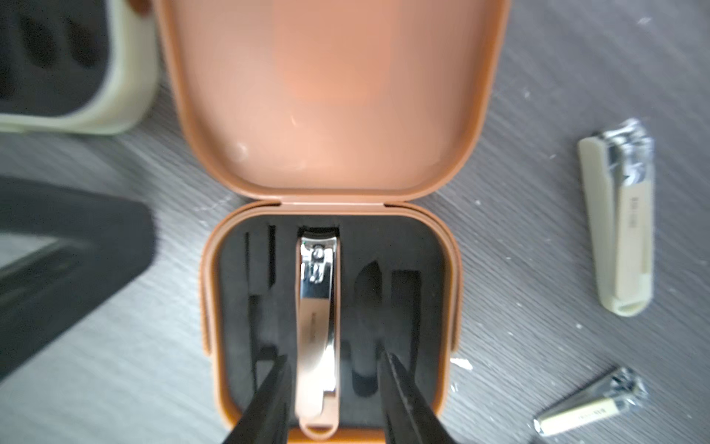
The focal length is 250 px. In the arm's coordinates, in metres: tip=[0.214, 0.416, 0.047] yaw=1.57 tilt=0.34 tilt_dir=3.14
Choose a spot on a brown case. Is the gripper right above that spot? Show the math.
Brown case: pixel (211, 308)
Where the gripper would land: (348, 342)
Gap right in the picture: about -0.055 m
Gap up in the picture: about 0.018 m
Picture right, in the arm's axes = (cos(yaw), sin(yaw)) = (cos(1.57), sin(1.57)) = (0.001, 1.000)
Picture up, in the arm's axes = (-sin(yaw), cos(yaw)) = (-1.000, 0.001)
Move = gap right * picture right + gap up * picture up = -0.055 * (0.001, 1.000) + 0.018 * (-1.000, 0.001) = (-0.018, -0.055) m
New position = tip + move = (0.214, 0.416) + (-0.018, -0.055) = (0.196, 0.361) m
Distance to move = sqrt((-0.018)^2 + (-0.055)^2) = 0.058 m
Lined up (within 0.02 m)? 0.058 >= 0.02, so no
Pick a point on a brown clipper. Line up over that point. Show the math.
Brown clipper: pixel (317, 308)
Where the gripper would land: (348, 342)
Gap right in the picture: about -0.012 m
Gap up in the picture: about 0.018 m
Picture right, in the arm's axes = (cos(yaw), sin(yaw)) = (cos(1.57), sin(1.57)) = (0.001, 1.000)
Picture up, in the arm's axes = (-sin(yaw), cos(yaw)) = (-1.000, 0.001)
Move = gap right * picture right + gap up * picture up = -0.012 * (0.001, 1.000) + 0.018 * (-1.000, 0.001) = (-0.018, -0.012) m
New position = tip + move = (0.214, 0.416) + (-0.018, -0.012) = (0.196, 0.404) m
Distance to move = sqrt((-0.018)^2 + (-0.012)^2) = 0.022 m
Lined up already (within 0.02 m)? 0.022 >= 0.02, so no
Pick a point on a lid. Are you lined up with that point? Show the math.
Lid: pixel (326, 115)
Where the gripper would land: (348, 342)
Gap right in the picture: about -0.007 m
Gap up in the picture: about 0.086 m
Picture right, in the arm's axes = (cos(yaw), sin(yaw)) = (cos(1.57), sin(1.57)) = (0.001, 1.000)
Picture up, in the arm's axes = (-sin(yaw), cos(yaw)) = (-1.000, 0.001)
Move = gap right * picture right + gap up * picture up = -0.007 * (0.001, 1.000) + 0.086 * (-1.000, 0.001) = (-0.086, -0.007) m
New position = tip + move = (0.214, 0.416) + (-0.086, -0.007) = (0.128, 0.409) m
Distance to move = sqrt((-0.086)^2 + (-0.007)^2) = 0.086 m
Lined up (within 0.02 m)? 0.086 >= 0.02, so no
